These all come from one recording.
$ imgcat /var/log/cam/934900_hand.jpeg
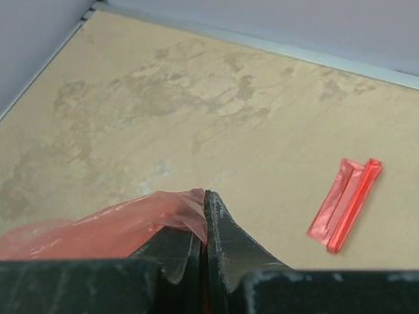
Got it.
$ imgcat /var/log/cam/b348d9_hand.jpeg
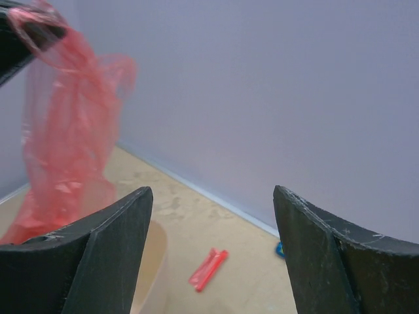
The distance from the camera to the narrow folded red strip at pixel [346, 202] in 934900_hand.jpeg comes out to 43.9 cm.
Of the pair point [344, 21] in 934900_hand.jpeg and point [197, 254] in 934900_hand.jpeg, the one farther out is point [344, 21] in 934900_hand.jpeg.
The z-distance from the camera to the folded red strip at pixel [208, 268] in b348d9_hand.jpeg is 65.4 cm.
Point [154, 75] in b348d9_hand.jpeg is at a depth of 72.5 cm.
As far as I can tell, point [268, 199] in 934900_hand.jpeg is 47.0 cm from the camera.
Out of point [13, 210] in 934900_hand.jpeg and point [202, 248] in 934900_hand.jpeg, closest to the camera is point [202, 248] in 934900_hand.jpeg.
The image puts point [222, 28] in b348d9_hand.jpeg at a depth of 54.6 cm.
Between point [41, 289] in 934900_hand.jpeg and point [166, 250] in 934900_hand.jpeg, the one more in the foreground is point [41, 289] in 934900_hand.jpeg.
